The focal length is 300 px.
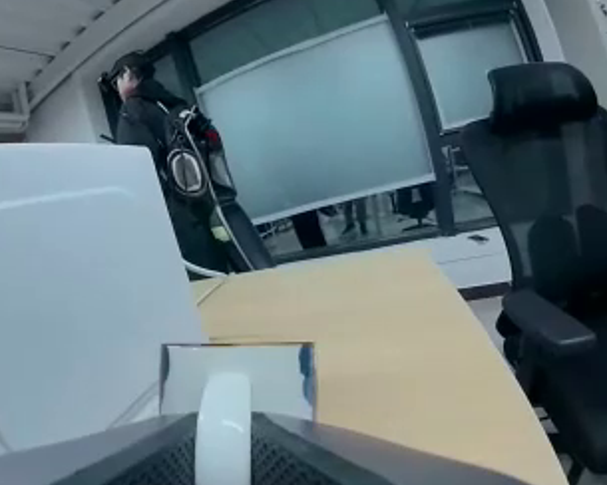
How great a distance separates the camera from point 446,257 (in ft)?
6.96

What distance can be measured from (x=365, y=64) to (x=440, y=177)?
3.333 ft

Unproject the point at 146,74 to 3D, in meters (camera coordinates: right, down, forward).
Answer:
(-0.664, -0.779, 1.145)

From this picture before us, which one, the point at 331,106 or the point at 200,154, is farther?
the point at 331,106

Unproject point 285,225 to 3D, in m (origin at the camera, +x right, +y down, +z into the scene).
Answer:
(-0.152, -0.148, 2.657)

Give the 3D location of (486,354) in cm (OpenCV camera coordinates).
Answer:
(18.3, 10.4, 27.6)

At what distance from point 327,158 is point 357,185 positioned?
0.32 meters

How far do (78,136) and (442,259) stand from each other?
3.35 metres

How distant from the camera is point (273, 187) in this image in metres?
2.55

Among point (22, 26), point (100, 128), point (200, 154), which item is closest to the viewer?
point (200, 154)

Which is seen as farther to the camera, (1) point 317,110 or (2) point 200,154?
(1) point 317,110

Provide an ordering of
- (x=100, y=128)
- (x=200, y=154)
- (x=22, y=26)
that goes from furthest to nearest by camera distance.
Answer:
(x=100, y=128), (x=22, y=26), (x=200, y=154)

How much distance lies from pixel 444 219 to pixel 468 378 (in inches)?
90.31

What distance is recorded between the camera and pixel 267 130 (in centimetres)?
244.2

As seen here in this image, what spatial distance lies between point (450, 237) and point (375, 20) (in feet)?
5.62

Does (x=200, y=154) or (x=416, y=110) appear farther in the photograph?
(x=416, y=110)

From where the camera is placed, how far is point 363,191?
2446 mm

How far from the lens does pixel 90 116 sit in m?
2.32

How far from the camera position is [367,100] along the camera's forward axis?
228.0 cm

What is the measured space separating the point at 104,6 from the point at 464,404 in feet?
10.54

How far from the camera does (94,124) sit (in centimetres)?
236.7

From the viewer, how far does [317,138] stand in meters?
2.40

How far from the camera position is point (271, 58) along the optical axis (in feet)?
7.51
